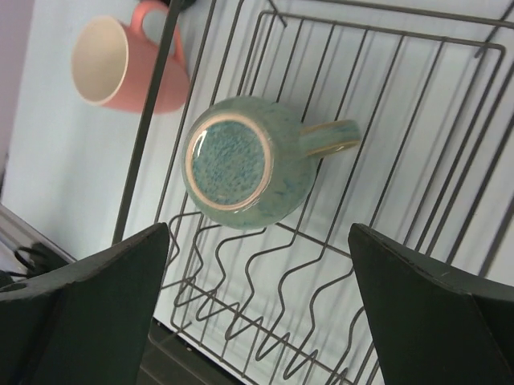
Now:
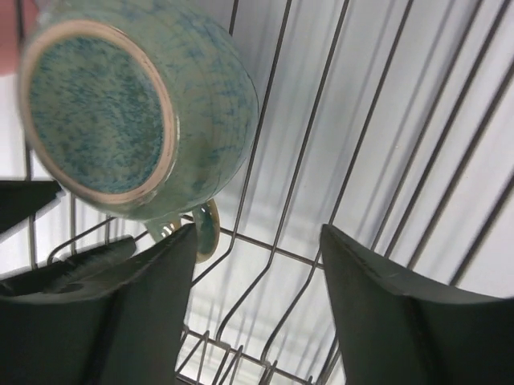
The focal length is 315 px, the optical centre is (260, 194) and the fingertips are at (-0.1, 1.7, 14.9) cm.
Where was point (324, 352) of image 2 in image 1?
[360, 355]
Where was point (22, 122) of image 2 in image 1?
[184, 162]
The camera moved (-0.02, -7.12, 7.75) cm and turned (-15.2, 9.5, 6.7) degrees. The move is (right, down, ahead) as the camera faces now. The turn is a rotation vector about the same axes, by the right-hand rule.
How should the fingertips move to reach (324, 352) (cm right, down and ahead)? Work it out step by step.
Same point in image 1: (360, 355)
Lens distortion: small
Without the rotation = (360, 355) rotated by (15.2, -9.5, -6.7) degrees = (310, 248)
Parallax in y = 248 - 352 = -104 px
Pixels from centre = 248 - 194 = 54 px
Depth = (focal length × move down - pixels from centre × move ahead) / parallax = (315 × (-7.12) - 54 × 7.75) / (-104) = (-2242.8 - 418.5) / (-104) = -2661.3 / (-104) = 25.6 cm
Right of the camera ≈ 5.2 cm
Down from the camera ≈ 13.0 cm
Offset = (right, down, depth) - fingertips = (5.2, 13.0, 25.6) - (-0.1, 1.7, 14.9) = (5.3, 11.3, 10.7) cm
Between the fingers? no
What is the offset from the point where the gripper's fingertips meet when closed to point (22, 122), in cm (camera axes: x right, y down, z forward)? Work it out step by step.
Same point in image 1: (184, 162)
Lens distortion: small
Without the rotation = (184, 162) rotated by (15.2, -9.5, -6.7) degrees = (110, 82)
Parallax in x = 110 - 22 = 88 px
Pixels from centre = 110 - 260 = -150 px
Depth = (focal length × move right - pixels from centre × move ahead) / parallax = (315 × (-0.02) - (-150) × 7.75) / 88 = (-6.3 - (-1162.5)) / 88 = 1156.2 / 88 = 13.1 cm
Right of the camera = (x - centre x) × depth / focal length = (22 - 260) × 13.1 / 315 = -9.9 cm
Down from the camera = (y - centre y) × depth / focal length = (122 - 194) × 13.1 / 315 = -3.0 cm
Offset = (right, down, depth) - fingertips = (-9.9, -3.0, 13.1) - (-0.1, 1.7, 14.9) = (-9.8, -4.7, -1.8) cm
Between the fingers? no
